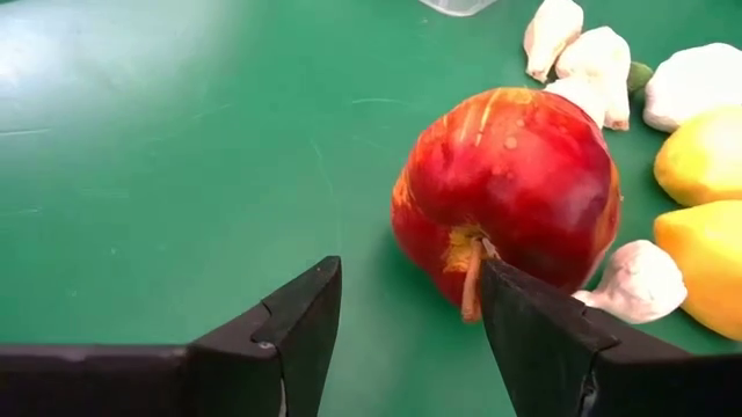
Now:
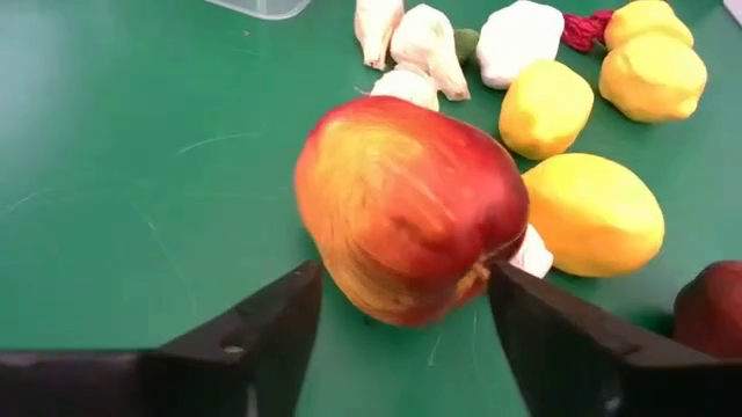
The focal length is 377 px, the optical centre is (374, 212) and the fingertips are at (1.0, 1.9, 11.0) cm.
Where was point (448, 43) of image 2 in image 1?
[621, 71]
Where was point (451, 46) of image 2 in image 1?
[624, 75]
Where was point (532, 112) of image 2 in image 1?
[707, 155]
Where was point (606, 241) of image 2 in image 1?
out of view
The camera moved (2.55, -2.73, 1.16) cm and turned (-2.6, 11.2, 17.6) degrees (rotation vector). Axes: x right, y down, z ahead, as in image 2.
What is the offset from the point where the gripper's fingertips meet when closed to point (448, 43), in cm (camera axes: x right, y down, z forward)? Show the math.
Match in image 1: (621, 71)
Lens distortion: small, but there's too little parallax to triangulate reliably
Estimated depth ≈ 24.1 cm
Right of the camera = (x - centre x) · depth / focal length = (448 - 374) · 24.1 / 377 = 4.7 cm
Down from the camera = (y - centre y) · depth / focal length = (43 - 212) · 24.1 / 377 = -10.8 cm
Offset = (right, down, depth) - fingertips = (4.7, -10.8, 24.1) - (1.0, 1.9, 11.0) = (3.7, -12.7, 13.1) cm
Would closing now pinch that exact spot? no
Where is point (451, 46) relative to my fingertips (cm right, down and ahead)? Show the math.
Match in image 1: (624, 75)
Lens distortion: small
Without the rotation = (624, 75) rotated by (2.6, -11.2, -17.6) degrees = (484, 15)
Disparity in x = 484 - 451 = 33 px
Pixels from centre = 484 - 374 = 110 px
Depth = (focal length · move right - pixels from centre · move ahead) / disparity = (377 · 2.55 - 110 · 1.16) / 33 = (961.35 - 127.6) / 33 = 833.75 / 33 = 25.3 cm
Right of the camera = (x - centre x) · depth / focal length = (451 - 374) · 25.3 / 377 = 5.2 cm
Down from the camera = (y - centre y) · depth / focal length = (46 - 212) · 25.3 / 377 = -11.1 cm
Offset = (right, down, depth) - fingertips = (5.2, -11.1, 25.3) - (1.0, 1.9, 11.0) = (4.2, -13.0, 14.3) cm
Would closing now pinch that exact spot? no
